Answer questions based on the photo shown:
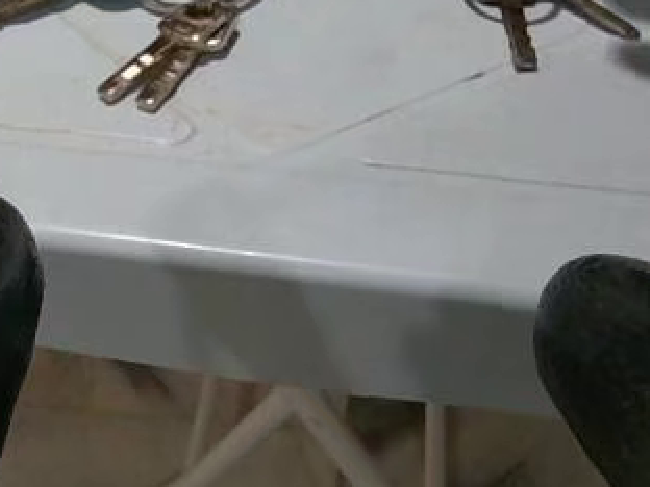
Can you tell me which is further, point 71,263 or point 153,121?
point 153,121

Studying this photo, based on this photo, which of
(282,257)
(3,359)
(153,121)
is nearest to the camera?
(3,359)

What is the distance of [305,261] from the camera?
0.586 feet

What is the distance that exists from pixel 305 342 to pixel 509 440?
78.6cm

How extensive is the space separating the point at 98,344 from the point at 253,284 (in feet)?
0.143

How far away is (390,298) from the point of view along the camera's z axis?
0.176 metres

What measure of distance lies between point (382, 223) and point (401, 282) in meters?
0.016

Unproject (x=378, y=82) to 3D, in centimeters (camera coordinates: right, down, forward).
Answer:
(1.3, -4.1, 21.9)

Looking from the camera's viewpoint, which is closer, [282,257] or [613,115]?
[282,257]

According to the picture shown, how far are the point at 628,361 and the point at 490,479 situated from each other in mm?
854

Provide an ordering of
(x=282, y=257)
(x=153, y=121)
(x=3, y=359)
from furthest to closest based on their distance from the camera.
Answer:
(x=153, y=121) > (x=282, y=257) > (x=3, y=359)

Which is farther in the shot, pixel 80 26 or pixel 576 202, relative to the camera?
pixel 80 26

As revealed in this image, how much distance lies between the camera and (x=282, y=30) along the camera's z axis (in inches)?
9.16

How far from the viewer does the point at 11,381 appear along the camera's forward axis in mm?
88

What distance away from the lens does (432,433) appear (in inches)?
35.94

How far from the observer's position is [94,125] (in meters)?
0.204

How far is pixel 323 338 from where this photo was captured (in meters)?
0.184

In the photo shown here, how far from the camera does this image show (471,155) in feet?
0.663

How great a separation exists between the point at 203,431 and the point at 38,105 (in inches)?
28.39

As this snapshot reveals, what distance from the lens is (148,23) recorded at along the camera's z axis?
232 mm

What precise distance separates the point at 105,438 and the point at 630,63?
2.544ft

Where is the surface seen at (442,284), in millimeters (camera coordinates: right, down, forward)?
(24, 8, 176)

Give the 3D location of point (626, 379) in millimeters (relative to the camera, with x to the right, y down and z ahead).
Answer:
(30, 14, 88)
